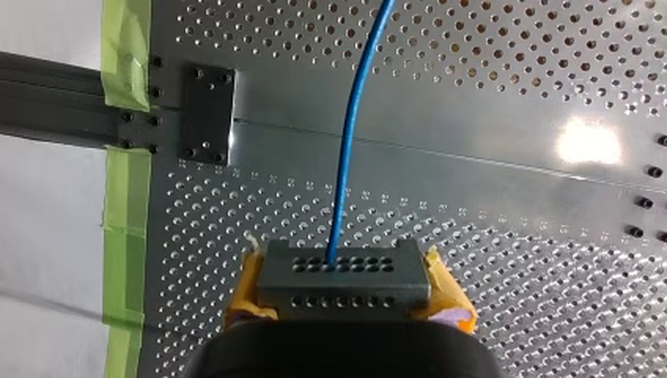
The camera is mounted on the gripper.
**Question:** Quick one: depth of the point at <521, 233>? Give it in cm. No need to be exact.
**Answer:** 48

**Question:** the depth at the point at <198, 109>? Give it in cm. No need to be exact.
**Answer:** 49

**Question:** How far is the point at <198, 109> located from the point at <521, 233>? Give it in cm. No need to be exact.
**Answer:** 35

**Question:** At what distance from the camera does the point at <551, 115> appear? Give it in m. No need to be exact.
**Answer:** 0.45

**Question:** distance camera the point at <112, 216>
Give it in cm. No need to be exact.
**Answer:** 53

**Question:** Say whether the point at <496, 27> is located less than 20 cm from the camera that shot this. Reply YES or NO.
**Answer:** NO

